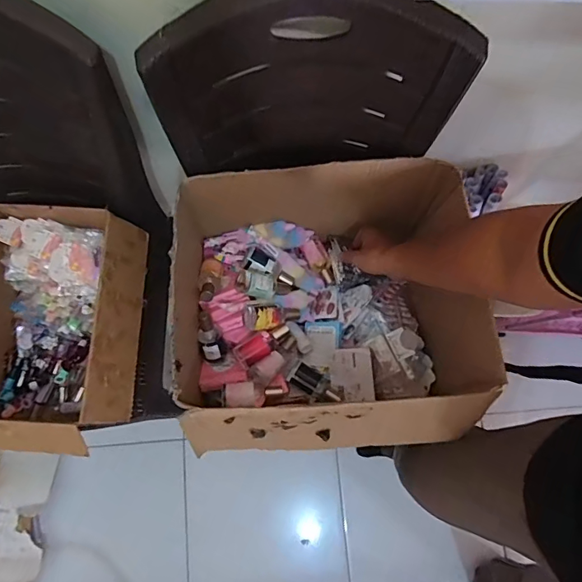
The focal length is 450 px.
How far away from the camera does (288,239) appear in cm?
78.5

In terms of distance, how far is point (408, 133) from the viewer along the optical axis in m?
0.65

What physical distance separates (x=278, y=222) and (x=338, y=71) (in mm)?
271

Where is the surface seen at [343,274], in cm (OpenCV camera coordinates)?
(9.3, -2.9, 80.4)

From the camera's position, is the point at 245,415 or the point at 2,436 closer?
the point at 245,415

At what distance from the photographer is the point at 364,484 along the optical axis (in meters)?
1.74

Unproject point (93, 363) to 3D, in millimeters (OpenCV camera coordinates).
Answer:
(-289, 106, 651)

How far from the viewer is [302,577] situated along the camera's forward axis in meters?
1.25

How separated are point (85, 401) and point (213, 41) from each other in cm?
51.0

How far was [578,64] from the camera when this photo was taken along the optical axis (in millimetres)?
618

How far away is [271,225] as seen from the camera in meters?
0.77

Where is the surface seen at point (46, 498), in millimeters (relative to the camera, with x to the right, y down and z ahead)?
(-596, 506, 1086)

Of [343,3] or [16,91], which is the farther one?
[16,91]

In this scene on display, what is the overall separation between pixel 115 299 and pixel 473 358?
1.807ft

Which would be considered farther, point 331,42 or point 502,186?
point 502,186

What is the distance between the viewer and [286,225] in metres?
0.78

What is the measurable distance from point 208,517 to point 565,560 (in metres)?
1.00

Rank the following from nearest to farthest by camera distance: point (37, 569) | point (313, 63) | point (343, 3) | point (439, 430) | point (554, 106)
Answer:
point (343, 3) < point (313, 63) < point (439, 430) < point (554, 106) < point (37, 569)

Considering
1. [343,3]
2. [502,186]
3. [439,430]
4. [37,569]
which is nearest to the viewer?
[343,3]

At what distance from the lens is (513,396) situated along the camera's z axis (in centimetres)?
122.6

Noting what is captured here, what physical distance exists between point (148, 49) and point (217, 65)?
3.34 inches

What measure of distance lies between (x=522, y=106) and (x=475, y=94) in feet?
0.28

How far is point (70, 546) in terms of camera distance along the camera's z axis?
1099mm
